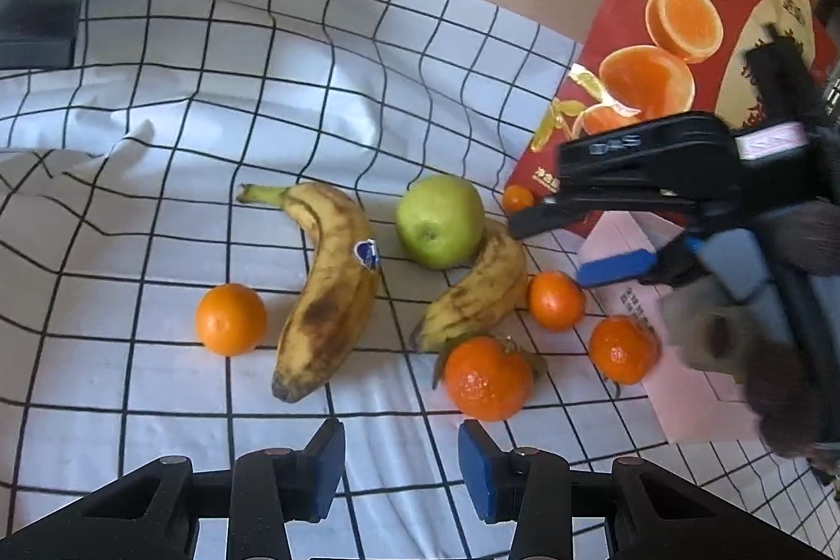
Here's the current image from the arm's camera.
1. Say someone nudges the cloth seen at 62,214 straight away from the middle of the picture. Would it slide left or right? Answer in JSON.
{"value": "left"}
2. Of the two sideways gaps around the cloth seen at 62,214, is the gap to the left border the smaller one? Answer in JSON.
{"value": "yes"}
